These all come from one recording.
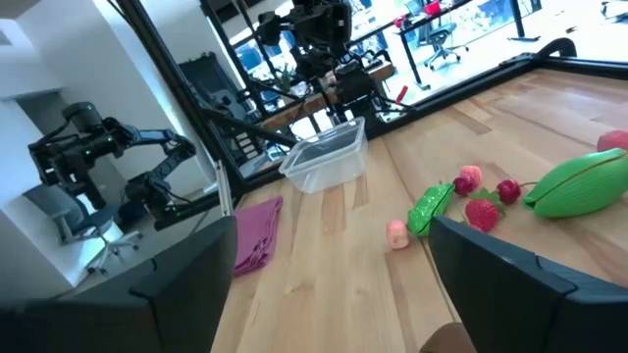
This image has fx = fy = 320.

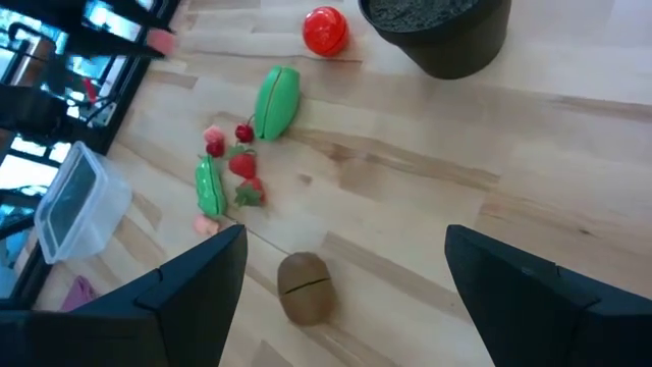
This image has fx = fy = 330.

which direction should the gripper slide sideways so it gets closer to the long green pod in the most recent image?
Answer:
left
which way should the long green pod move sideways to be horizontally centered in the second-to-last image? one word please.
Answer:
left
